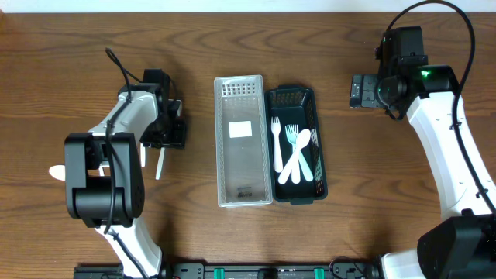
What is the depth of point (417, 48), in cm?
57.2
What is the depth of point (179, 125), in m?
0.857
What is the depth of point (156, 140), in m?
0.844
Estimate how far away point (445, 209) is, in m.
0.454
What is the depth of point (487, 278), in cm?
45.0
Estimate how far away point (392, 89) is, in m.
0.548
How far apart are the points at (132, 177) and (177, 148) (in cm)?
35.9
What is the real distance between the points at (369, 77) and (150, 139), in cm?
51.0
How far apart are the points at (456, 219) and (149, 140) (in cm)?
65.2
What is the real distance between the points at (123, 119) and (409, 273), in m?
0.526
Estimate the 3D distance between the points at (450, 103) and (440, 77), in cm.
4.7
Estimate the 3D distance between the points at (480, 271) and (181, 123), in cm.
64.8
